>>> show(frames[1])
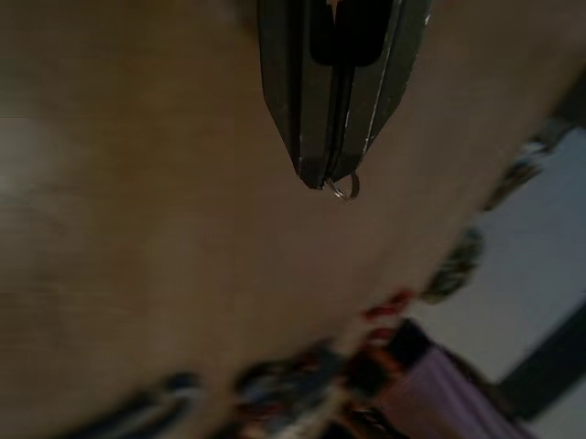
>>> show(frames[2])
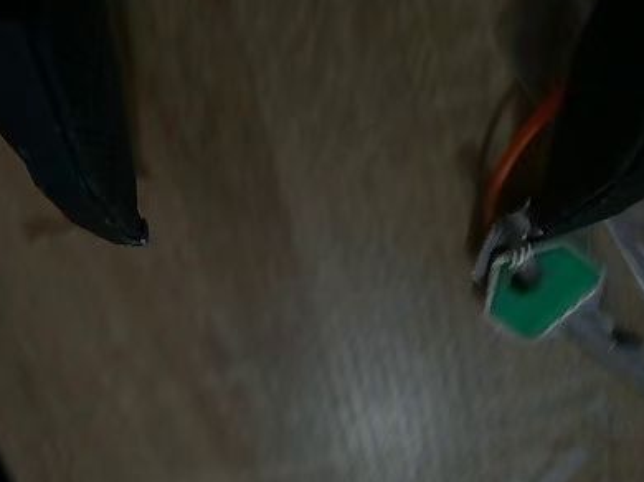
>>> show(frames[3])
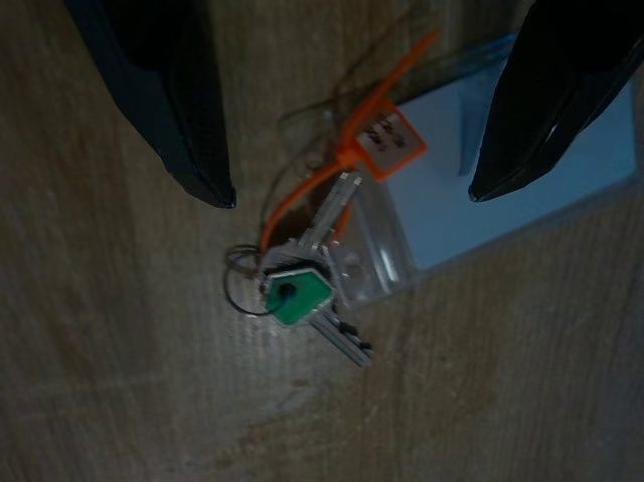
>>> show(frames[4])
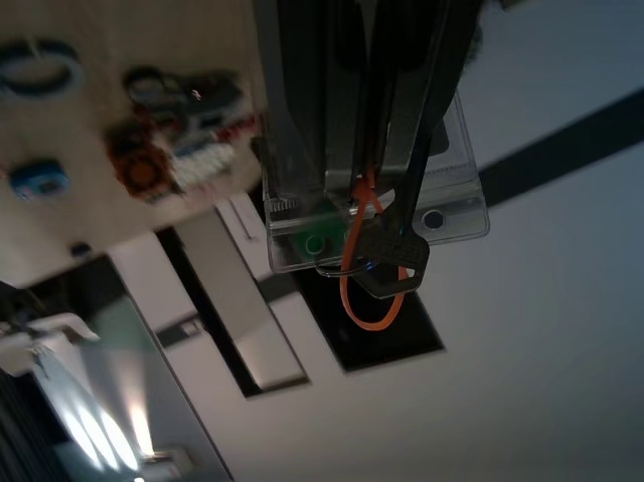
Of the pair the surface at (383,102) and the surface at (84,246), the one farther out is the surface at (84,246).
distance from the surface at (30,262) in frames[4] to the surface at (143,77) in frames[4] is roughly 670 mm
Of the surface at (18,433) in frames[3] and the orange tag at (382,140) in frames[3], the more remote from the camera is the surface at (18,433) in frames[3].
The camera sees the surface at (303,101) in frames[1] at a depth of 74 mm.
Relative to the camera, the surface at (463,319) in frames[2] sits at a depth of 132 mm.
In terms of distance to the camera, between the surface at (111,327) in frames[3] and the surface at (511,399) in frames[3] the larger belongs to the surface at (511,399) in frames[3].
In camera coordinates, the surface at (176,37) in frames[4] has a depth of 393 mm.
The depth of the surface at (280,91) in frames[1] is 74 mm.
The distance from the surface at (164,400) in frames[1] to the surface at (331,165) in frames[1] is 205 mm.
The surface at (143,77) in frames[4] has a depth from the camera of 427 mm.
